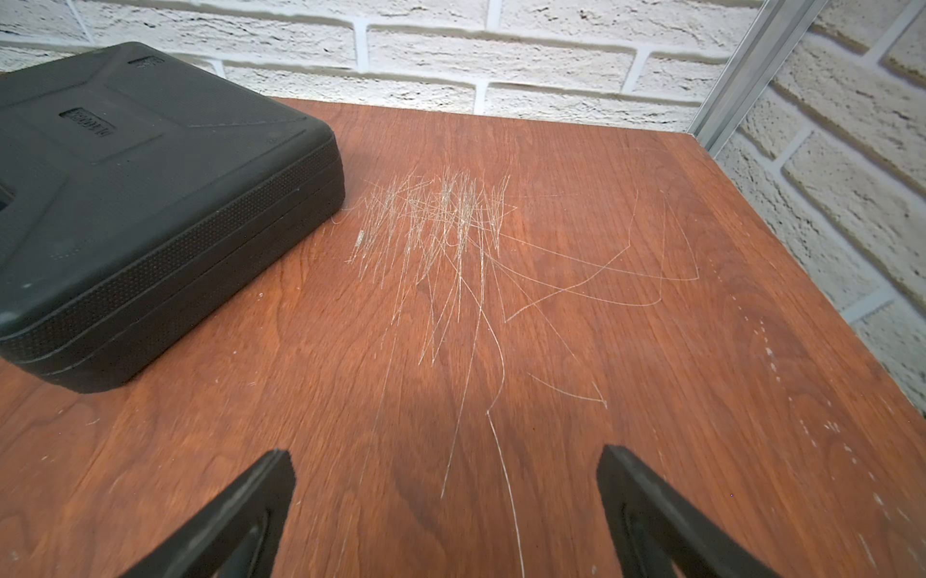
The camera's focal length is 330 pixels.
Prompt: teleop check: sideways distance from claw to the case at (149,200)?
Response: 5.7 inches left

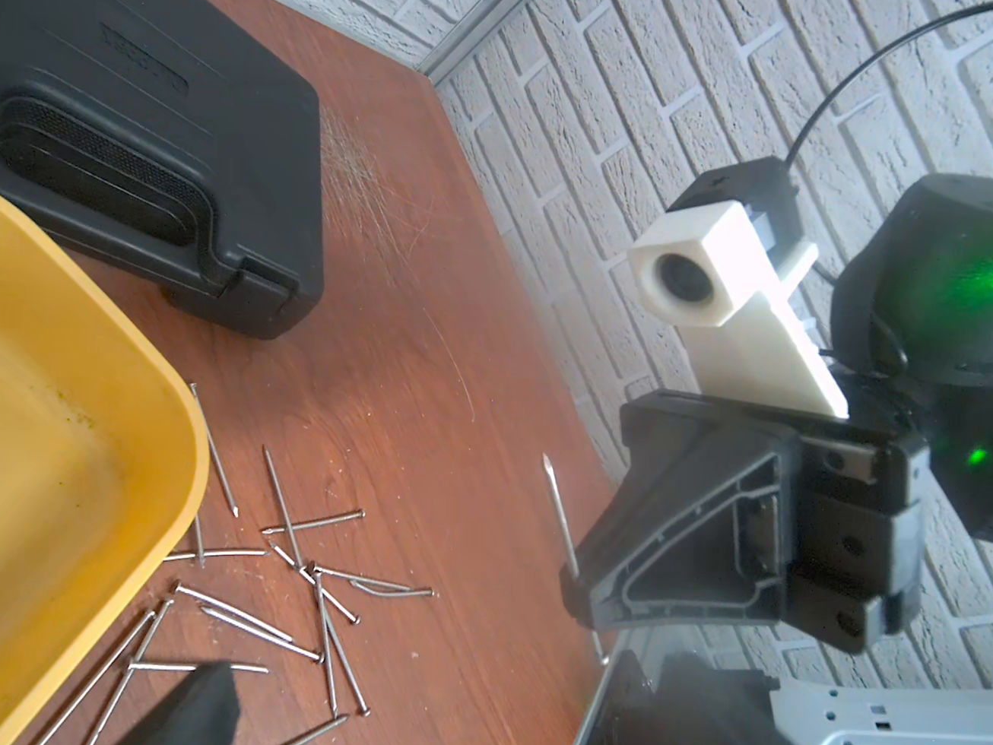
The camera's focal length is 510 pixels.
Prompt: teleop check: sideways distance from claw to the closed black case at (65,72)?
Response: 6.8 inches left

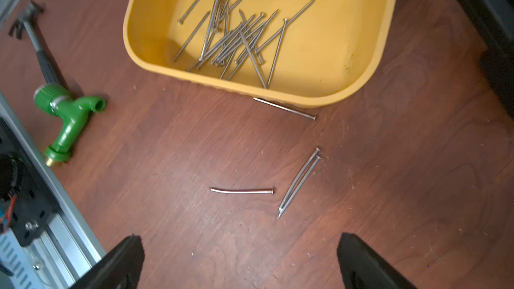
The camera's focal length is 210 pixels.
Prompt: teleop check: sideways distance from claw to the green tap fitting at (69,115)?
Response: 9.2 inches left

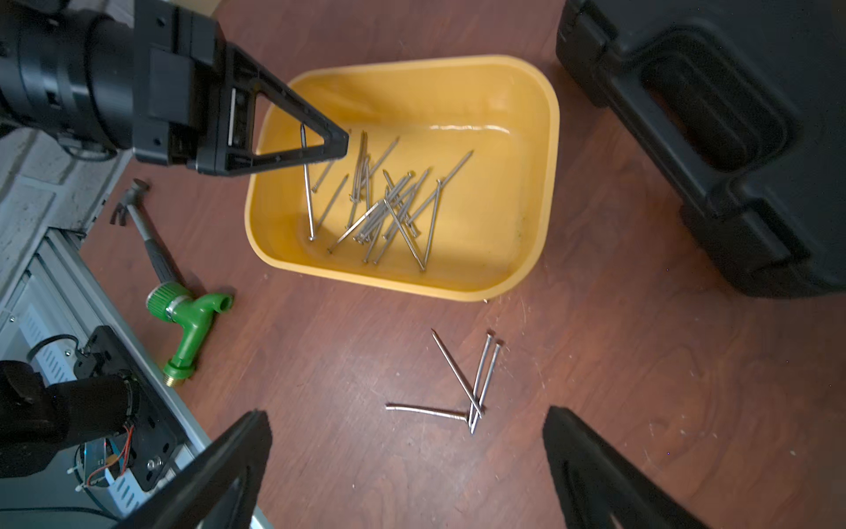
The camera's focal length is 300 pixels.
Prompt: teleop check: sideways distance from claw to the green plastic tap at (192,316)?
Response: 9.3 inches left

